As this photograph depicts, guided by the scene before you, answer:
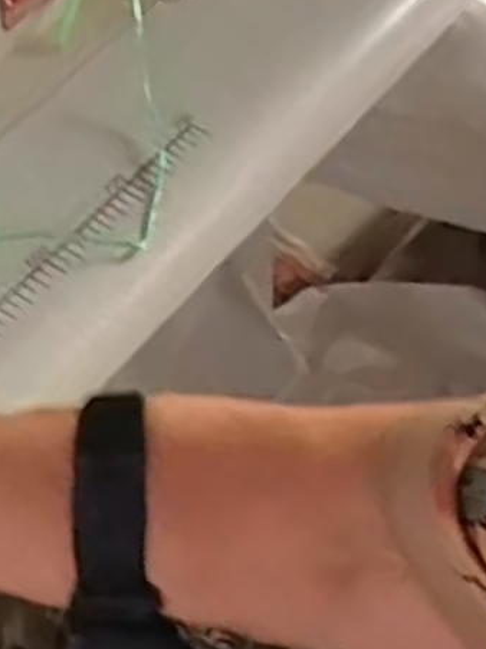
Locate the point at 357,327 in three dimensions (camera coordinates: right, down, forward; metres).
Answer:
(0.103, 0.004, 0.970)

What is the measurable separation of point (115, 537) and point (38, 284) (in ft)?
0.510

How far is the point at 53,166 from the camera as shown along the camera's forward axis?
0.460 meters

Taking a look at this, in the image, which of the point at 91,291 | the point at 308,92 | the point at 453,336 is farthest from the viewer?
the point at 453,336

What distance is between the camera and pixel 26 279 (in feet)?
1.387

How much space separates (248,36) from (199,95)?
0.046 m

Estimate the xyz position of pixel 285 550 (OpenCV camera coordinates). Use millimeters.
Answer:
(12, 65, 298)

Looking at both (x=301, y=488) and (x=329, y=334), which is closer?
(x=301, y=488)

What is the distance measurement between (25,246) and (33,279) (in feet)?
0.053

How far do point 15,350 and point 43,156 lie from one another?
0.099m

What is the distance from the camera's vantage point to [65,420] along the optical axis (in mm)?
316

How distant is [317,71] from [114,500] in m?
0.281

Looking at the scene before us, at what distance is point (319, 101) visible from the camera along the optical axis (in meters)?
0.504

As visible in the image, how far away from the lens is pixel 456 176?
724 mm

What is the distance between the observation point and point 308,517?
0.295 m

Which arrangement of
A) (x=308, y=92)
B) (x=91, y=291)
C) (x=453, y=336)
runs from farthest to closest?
(x=453, y=336)
(x=308, y=92)
(x=91, y=291)

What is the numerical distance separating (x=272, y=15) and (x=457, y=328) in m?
0.458

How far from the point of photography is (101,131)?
46.9cm

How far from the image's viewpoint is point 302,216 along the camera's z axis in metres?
1.174

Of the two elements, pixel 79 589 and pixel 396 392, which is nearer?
pixel 79 589

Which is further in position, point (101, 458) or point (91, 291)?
point (91, 291)

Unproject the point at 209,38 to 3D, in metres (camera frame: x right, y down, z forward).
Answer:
(-0.016, -0.130, 0.498)

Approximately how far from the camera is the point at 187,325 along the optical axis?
2.930 ft
